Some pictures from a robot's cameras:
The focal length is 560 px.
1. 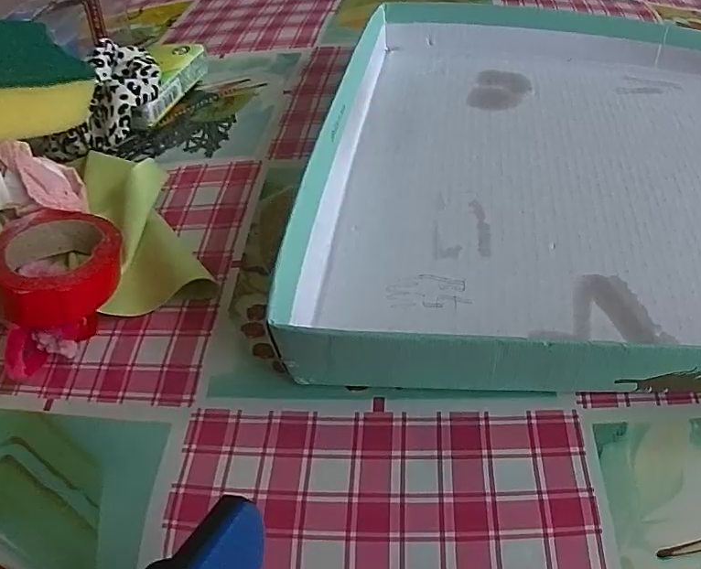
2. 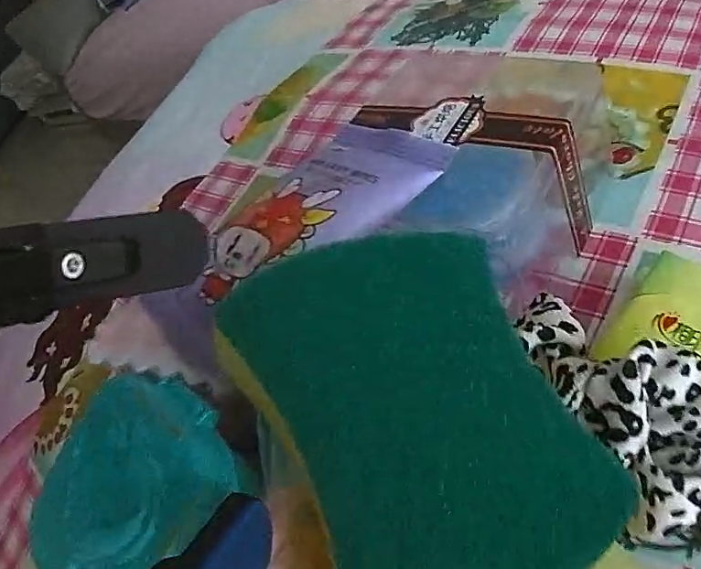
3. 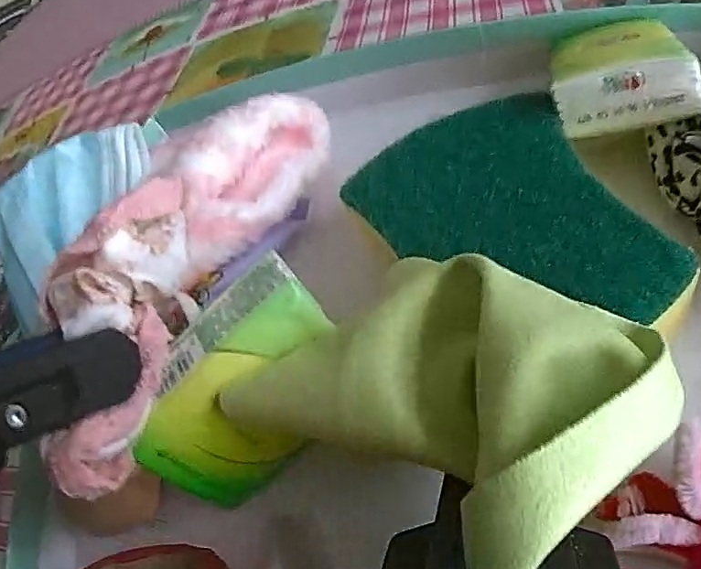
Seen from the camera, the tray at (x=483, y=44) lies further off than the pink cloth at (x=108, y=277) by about 3.0 in.
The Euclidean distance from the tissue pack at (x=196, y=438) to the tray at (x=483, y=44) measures 7.2 in.
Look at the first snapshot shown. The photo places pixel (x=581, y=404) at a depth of 6.3 in.
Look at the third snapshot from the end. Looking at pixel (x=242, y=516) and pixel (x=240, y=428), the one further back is pixel (x=240, y=428).
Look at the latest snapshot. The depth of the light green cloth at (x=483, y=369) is 3.9 in.
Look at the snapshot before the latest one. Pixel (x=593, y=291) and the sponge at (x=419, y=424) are 4.9 in apart.
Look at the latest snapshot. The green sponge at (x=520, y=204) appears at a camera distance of 5.8 in.
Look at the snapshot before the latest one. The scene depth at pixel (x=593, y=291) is 8.1 in.
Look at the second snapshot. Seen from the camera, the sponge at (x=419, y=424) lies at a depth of 4.6 in.
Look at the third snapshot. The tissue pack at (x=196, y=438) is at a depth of 5.5 in.
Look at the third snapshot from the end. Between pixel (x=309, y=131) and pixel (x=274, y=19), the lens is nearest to pixel (x=309, y=131).
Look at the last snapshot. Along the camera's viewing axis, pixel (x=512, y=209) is 5.8 in out.
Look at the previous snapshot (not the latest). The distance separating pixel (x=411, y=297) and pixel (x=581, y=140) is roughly 4.0 in.
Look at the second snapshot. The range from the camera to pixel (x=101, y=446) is 6.2 in.
